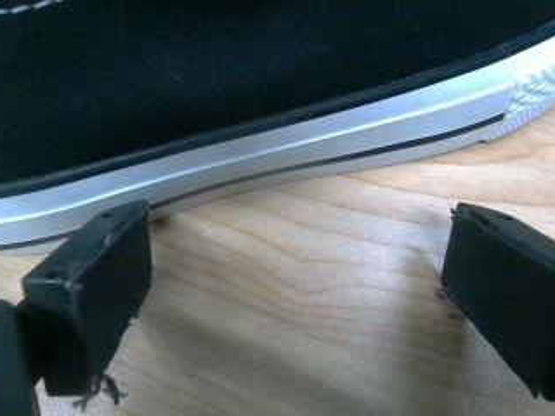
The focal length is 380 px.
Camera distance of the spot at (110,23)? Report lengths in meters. About 0.07 m.
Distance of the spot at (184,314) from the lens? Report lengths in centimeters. About 10 cm.
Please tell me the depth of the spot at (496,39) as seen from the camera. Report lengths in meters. About 0.10 m.
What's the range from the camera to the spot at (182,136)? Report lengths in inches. About 3 in.
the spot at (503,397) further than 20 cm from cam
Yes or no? No.
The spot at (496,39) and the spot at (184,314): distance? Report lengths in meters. About 0.10 m.
